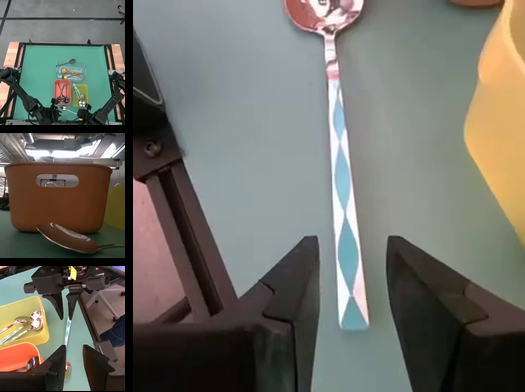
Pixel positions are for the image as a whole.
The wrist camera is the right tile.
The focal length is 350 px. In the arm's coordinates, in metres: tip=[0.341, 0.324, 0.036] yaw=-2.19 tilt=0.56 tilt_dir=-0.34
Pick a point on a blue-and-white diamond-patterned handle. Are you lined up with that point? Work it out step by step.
Blue-and-white diamond-patterned handle: at (337, 154)
Spot straight below the gripper: (360, 256)
Gap right in the image ≈ -0.009 m
Gap up in the image ≈ 0.042 m
Image right, in the arm's axes = (cos(yaw), sin(yaw)) = (cos(-2.19), sin(-2.19)) = (-0.580, -0.814)
Image up, in the arm's axes = (-sin(yaw), cos(yaw)) = (0.814, -0.580)
Move = gap right · image right + gap up · image up = -0.009 · (-0.580, -0.814) + 0.042 · (0.814, -0.580) = (0.039, -0.017) m
Target = tip + move = (0.341, 0.324) + (0.039, -0.017) = (0.380, 0.307) m
Distance to move = √(0.039² + (-0.017)²) = 0.043 m
Lined up (within 0.02 m)? 0.043 ≥ 0.02, so no
